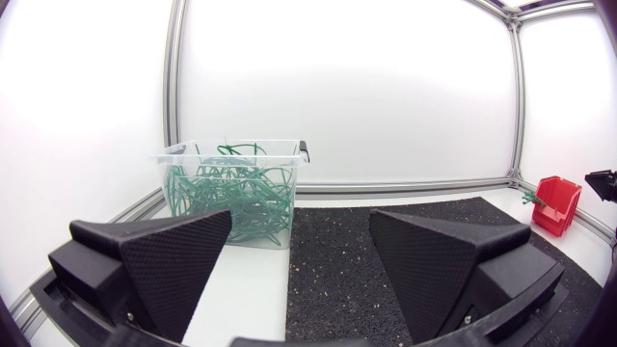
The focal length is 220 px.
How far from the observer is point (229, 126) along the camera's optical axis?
0.610 metres

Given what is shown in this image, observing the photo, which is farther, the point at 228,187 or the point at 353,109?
the point at 353,109

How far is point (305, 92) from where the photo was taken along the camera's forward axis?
591 millimetres

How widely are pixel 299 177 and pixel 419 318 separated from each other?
1.913ft

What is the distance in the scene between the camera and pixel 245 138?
2.021 feet

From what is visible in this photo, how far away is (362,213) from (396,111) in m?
0.327

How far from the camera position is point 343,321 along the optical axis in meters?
0.199

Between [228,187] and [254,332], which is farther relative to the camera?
[228,187]

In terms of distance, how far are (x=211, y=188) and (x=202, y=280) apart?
26.6 centimetres

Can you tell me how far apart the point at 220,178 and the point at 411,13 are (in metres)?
0.723

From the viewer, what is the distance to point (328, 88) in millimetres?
588

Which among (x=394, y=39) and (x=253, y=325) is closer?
(x=253, y=325)

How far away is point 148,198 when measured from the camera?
0.460m

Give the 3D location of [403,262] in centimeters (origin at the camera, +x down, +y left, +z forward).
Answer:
(4.6, -4.5, 8.0)

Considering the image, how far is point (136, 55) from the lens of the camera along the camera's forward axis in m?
0.386

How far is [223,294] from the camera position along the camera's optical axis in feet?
0.808

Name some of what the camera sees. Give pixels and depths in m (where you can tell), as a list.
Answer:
- transparent bin [231, 149]
- red box [557, 204]
- mat [336, 260]: 0.319 m

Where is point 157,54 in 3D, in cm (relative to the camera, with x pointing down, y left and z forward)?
(-29.2, 40.3, 47.6)
